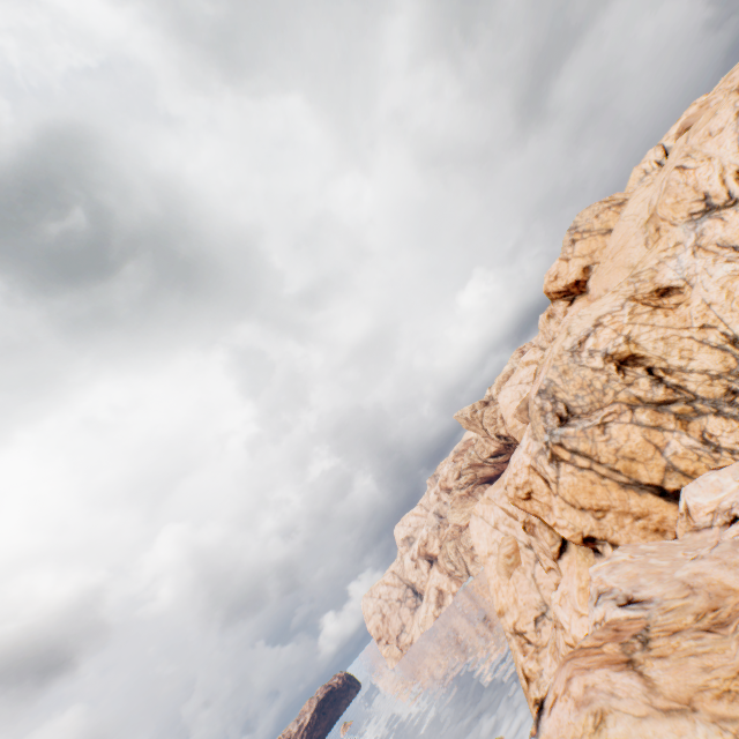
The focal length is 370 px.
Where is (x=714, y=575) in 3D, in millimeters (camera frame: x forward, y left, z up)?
(12727, -11871, -7099)

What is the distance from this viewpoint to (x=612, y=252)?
38125 mm

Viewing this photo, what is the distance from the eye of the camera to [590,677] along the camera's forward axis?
11.1m

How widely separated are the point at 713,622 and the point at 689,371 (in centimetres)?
1920

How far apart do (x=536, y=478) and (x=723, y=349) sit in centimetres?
1669

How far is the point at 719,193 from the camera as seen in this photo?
26203mm

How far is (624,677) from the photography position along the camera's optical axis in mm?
10586

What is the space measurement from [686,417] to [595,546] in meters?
13.4

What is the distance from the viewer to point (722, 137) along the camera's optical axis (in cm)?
2583

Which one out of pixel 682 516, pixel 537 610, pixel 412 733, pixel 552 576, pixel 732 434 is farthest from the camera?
pixel 412 733

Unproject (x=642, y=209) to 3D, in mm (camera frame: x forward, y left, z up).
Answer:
(33000, -24389, 14283)

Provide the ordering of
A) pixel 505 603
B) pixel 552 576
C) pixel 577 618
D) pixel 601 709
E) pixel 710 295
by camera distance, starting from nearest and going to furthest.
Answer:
pixel 601 709 → pixel 710 295 → pixel 577 618 → pixel 552 576 → pixel 505 603

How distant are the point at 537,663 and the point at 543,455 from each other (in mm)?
31152

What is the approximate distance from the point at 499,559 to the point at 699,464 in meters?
36.2

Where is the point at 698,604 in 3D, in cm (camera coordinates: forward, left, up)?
(1211, -1077, -770)

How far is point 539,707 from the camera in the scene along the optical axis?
12539mm

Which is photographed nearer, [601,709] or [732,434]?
[601,709]

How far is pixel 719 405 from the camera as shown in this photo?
76.5 ft

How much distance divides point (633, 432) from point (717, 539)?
12.6 metres

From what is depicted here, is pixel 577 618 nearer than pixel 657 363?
No

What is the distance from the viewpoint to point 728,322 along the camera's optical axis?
24.3 meters

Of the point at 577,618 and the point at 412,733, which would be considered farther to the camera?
the point at 412,733

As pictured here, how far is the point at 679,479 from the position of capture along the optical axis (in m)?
24.3
